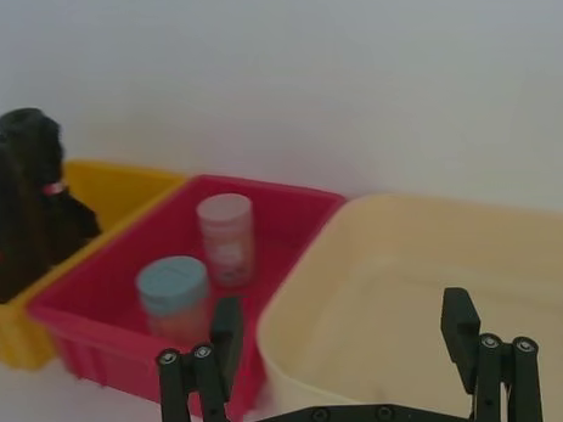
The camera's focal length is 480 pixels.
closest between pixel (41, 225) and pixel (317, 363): pixel (317, 363)
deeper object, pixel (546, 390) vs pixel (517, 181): pixel (517, 181)
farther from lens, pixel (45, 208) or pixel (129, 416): pixel (45, 208)
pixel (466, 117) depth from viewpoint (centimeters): 40.9
